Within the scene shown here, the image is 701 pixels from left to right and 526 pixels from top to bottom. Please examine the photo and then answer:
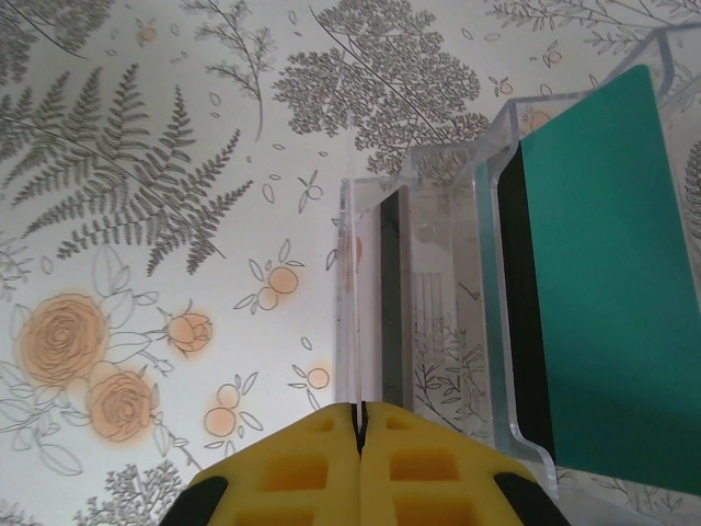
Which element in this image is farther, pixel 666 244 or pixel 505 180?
pixel 505 180

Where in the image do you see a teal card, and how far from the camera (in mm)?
(613, 274), 91 mm

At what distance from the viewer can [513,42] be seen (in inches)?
7.99

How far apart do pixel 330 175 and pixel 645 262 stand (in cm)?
13.4

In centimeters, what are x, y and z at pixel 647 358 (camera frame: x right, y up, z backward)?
(5.8, -1.9, -8.3)

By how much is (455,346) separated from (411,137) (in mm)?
94

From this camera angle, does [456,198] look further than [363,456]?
Yes

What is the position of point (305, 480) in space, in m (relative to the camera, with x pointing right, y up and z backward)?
(-0.008, -0.036, -0.071)

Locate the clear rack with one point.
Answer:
(438, 329)

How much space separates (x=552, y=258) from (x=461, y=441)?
55 millimetres

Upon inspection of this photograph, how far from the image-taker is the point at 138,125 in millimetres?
209

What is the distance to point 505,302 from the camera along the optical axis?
118 mm

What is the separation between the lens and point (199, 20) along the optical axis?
0.223m

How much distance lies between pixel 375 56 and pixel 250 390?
164 millimetres

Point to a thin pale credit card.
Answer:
(353, 307)

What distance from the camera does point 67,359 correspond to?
0.180 m

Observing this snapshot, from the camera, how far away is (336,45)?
0.693ft

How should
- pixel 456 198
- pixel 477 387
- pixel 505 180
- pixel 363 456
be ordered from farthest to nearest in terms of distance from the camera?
1. pixel 456 198
2. pixel 477 387
3. pixel 505 180
4. pixel 363 456

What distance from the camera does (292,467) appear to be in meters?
0.071

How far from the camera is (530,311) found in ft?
0.361
